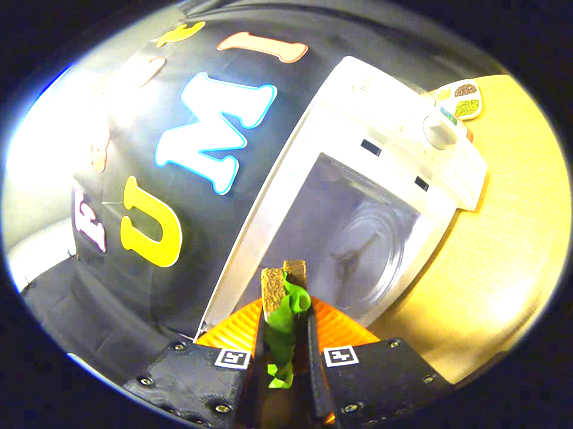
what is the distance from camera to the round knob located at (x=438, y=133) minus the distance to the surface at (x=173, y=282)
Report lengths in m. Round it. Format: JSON {"estimate_m": -0.49}
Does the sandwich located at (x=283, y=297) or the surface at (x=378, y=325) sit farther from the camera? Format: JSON {"estimate": "surface at (x=378, y=325)"}
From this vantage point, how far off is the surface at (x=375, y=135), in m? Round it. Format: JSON {"estimate_m": 0.14}
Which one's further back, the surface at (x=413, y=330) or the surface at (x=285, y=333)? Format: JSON {"estimate": "surface at (x=413, y=330)"}
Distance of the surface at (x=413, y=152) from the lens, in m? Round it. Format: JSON {"estimate_m": 0.14}
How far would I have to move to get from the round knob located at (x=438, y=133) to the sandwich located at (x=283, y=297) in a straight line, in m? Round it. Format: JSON {"estimate_m": 0.20}
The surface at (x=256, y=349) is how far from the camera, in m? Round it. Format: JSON {"estimate_m": 0.07}
